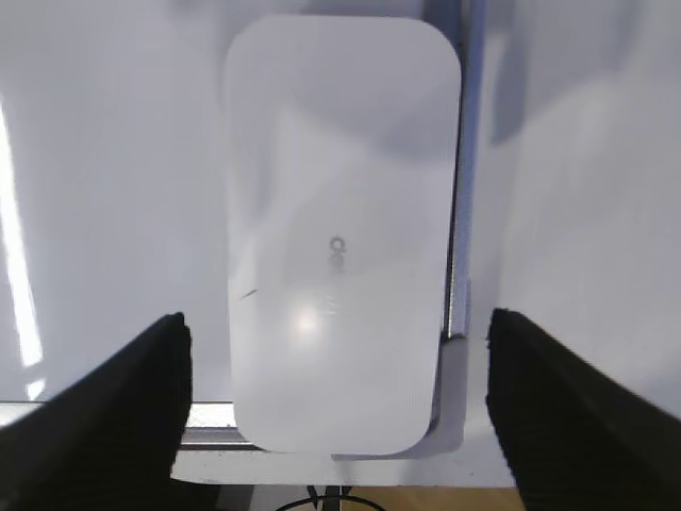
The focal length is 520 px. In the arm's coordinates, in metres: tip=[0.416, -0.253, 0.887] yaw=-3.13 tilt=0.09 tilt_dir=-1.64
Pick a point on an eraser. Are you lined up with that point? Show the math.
Eraser: pixel (338, 228)
Where the gripper would land: (335, 299)
Gap right in the image: about 0.001 m
Gap up in the image: about 0.020 m
Image right, in the arm's axes = (cos(yaw), sin(yaw)) = (cos(-3.13), sin(-3.13)) = (-1.000, -0.012)
Image up, in the arm's axes = (-sin(yaw), cos(yaw)) = (0.012, -1.000)
Move = gap right * image right + gap up * image up = 0.001 * (-1.000, -0.012) + 0.020 * (0.012, -1.000) = (-0.001, -0.020) m
Target = tip + move = (0.416, -0.253) + (-0.001, -0.020) = (0.415, -0.273) m
Distance to move = sqrt((-0.001)^2 + (-0.020)^2) = 0.02002 m
Lined up (within 0.02 m)? 0.02002 >= 0.02, so no
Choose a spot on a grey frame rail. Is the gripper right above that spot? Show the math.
Grey frame rail: pixel (467, 160)
Where the gripper would land: (335, 299)
Gap right in the image: about 0.043 m
Gap up in the image: about 0.031 m
Image right, in the arm's axes = (cos(yaw), sin(yaw)) = (cos(-3.13), sin(-3.13)) = (-1.000, -0.012)
Image up, in the arm's axes = (-sin(yaw), cos(yaw)) = (0.012, -1.000)
Move = gap right * image right + gap up * image up = 0.043 * (-1.000, -0.012) + 0.031 * (0.012, -1.000) = (-0.043, -0.032) m
Target = tip + move = (0.416, -0.253) + (-0.043, -0.032) = (0.373, -0.285) m
Distance to move = sqrt((-0.043)^2 + (-0.032)^2) = 0.054 m
Lined up (within 0.02 m)? 0.054 >= 0.02, so no
